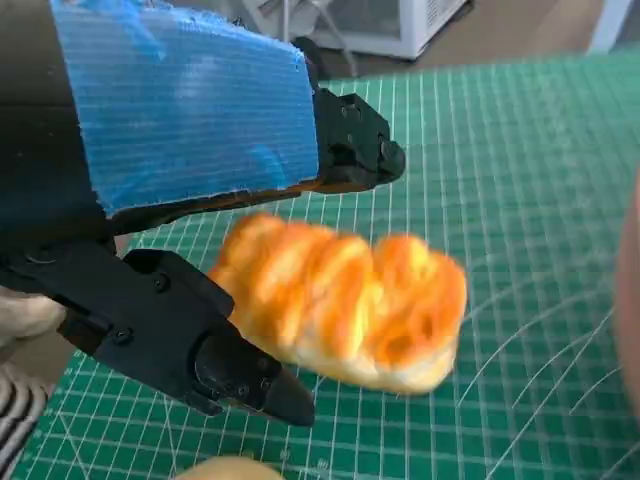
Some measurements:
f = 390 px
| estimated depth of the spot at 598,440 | 13.9 cm. |
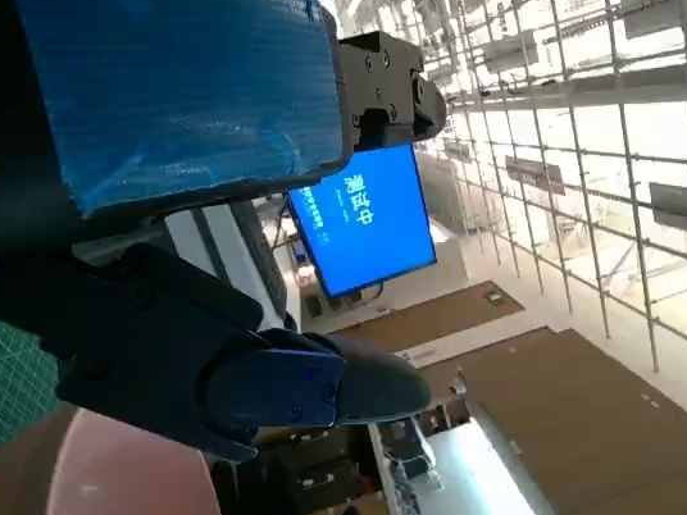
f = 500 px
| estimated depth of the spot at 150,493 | 30.0 cm. |
